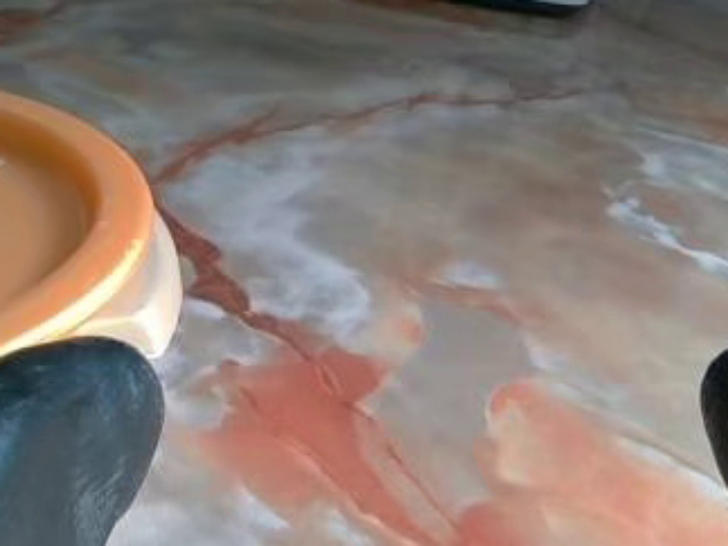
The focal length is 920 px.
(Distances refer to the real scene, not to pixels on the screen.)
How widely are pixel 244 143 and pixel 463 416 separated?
0.178 meters

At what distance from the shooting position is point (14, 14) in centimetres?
47.3

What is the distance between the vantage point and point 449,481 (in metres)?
0.208

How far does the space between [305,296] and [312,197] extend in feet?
0.230

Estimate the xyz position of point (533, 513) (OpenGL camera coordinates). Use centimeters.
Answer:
(3.8, -5.4, -20.3)

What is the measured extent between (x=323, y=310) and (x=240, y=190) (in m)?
0.080

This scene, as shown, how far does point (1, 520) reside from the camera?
0.215 feet

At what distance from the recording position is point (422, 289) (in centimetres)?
28.4

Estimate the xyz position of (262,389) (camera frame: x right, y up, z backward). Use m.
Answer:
(-0.026, -0.029, -0.229)

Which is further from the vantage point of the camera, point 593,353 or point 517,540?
point 593,353

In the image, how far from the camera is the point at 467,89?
1.545 feet

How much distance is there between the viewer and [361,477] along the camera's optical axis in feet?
0.675

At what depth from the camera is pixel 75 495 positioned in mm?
82

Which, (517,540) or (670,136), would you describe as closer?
(517,540)

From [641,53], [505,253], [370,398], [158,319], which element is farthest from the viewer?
[641,53]

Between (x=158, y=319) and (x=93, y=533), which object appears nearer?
(x=93, y=533)

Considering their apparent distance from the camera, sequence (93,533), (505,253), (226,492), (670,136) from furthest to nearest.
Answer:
(670,136) > (505,253) > (226,492) > (93,533)

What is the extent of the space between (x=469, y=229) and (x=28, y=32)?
0.259 meters

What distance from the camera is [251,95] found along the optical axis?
0.414m

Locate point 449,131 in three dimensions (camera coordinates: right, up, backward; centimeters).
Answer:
(3.8, 6.3, -41.0)

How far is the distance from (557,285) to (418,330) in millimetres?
61

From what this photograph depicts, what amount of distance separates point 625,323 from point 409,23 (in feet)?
1.122

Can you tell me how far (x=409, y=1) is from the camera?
0.633m
